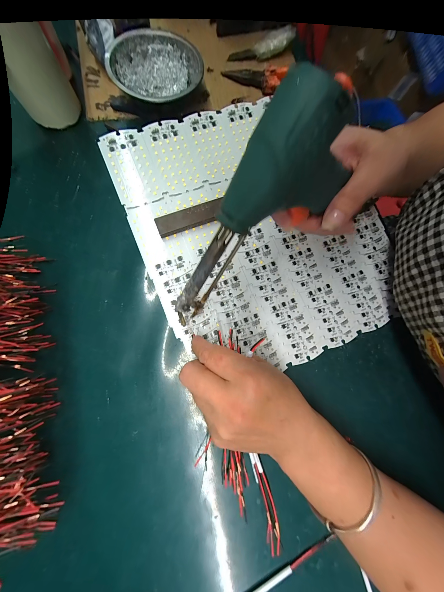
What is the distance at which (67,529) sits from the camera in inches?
7.23

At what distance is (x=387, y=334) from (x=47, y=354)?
1.319 feet

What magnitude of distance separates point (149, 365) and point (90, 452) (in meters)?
0.096

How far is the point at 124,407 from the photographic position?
0.212 metres

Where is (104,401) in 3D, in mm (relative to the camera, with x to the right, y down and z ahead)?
(-124, 112, 212)

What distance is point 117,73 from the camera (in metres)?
0.270

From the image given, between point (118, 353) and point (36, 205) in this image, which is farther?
point (36, 205)

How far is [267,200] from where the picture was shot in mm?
131

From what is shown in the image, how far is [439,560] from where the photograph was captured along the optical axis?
14.3 centimetres

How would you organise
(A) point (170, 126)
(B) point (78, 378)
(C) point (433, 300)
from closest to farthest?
1. (C) point (433, 300)
2. (B) point (78, 378)
3. (A) point (170, 126)

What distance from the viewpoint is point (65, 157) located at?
277 millimetres

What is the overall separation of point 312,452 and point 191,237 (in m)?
0.233

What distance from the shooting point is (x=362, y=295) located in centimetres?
25.4

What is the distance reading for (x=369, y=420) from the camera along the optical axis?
0.228 m

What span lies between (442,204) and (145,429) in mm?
358

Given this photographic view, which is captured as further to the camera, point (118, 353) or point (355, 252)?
point (355, 252)

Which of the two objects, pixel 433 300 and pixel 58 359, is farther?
pixel 58 359

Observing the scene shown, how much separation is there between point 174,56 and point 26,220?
309 millimetres

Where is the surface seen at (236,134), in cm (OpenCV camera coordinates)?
(1.8, -20.0, 24.8)

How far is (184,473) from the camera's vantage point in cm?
20.7

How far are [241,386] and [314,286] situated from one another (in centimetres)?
16.2

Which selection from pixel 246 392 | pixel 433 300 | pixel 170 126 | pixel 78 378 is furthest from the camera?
pixel 170 126

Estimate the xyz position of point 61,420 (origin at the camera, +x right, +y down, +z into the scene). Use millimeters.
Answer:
(-164, 128, 205)
